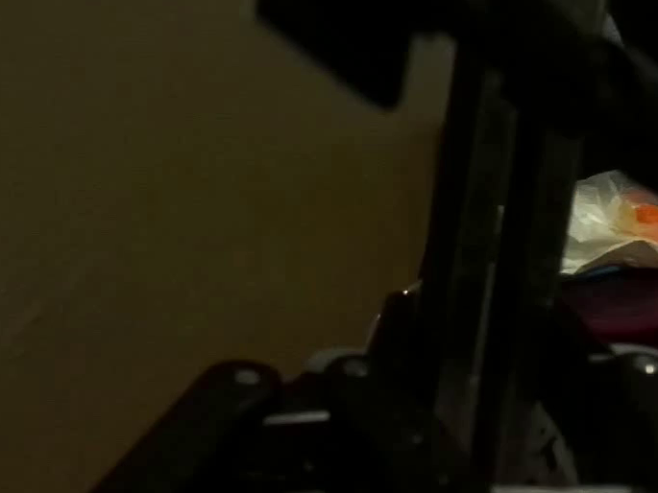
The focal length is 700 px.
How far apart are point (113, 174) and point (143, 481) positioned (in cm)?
27.8

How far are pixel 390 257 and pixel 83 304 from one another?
1.286ft

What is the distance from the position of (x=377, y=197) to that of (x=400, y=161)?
0.282ft

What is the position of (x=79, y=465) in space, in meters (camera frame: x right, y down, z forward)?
(-0.110, 0.097, 0.311)

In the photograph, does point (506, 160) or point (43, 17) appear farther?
point (43, 17)

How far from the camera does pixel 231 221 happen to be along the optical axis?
1.445 ft

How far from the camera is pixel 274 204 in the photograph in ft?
1.61

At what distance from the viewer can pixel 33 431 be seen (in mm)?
292

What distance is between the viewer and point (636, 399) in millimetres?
110

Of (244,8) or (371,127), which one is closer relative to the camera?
(244,8)

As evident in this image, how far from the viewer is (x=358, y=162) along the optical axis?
640 millimetres

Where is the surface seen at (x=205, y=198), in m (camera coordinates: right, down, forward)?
(-0.073, -0.029, 0.419)

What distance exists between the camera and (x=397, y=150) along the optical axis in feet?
2.41

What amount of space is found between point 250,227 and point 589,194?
0.34 meters

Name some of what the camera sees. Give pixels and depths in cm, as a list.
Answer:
- dark red dish (639, 312): 56.0 cm

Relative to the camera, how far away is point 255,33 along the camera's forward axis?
50.0 cm

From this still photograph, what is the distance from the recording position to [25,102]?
31.3 centimetres
